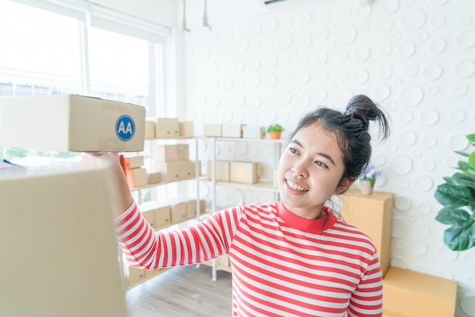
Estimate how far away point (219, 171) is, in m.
2.929
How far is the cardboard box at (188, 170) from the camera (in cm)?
300.8
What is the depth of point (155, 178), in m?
2.654
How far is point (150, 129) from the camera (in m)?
2.533
